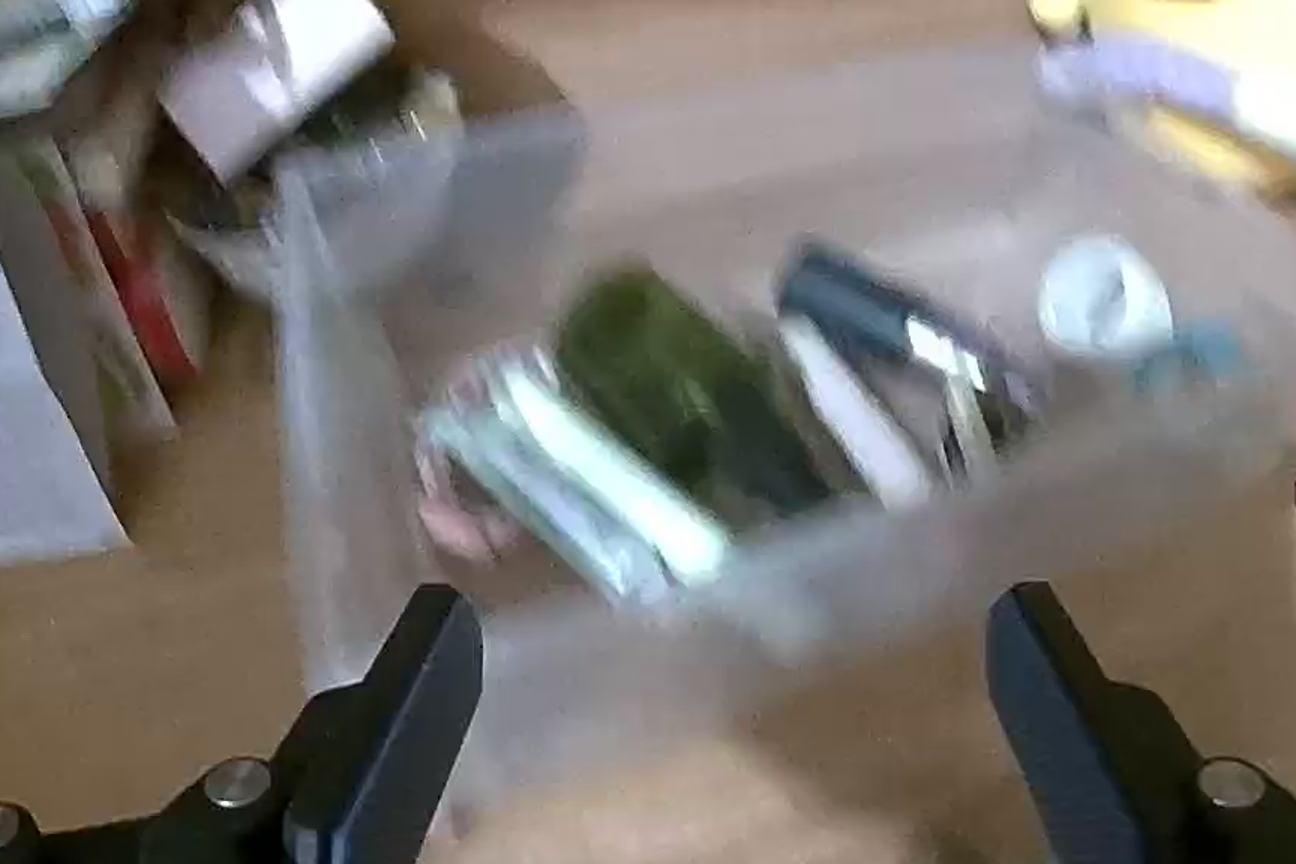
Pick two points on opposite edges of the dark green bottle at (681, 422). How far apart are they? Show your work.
Actual span ≈ 3.7 cm
Endpoints: (648, 462), (744, 351)
Span in pixels = √((744 - 648)² + (462 - 351)²) = 147 px
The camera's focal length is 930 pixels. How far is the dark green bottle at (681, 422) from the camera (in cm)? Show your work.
Distance from the camera = focal length × actual span / span in pixels = 930 × 3.7 / 147 = 23.4 cm
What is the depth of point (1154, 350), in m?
0.258
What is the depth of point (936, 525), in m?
0.166
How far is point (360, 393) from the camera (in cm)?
23.2
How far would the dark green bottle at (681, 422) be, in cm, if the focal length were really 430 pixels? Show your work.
Distance from the camera = focal length × actual span / span in pixels = 430 × 3.7 / 147 = 10.8 cm
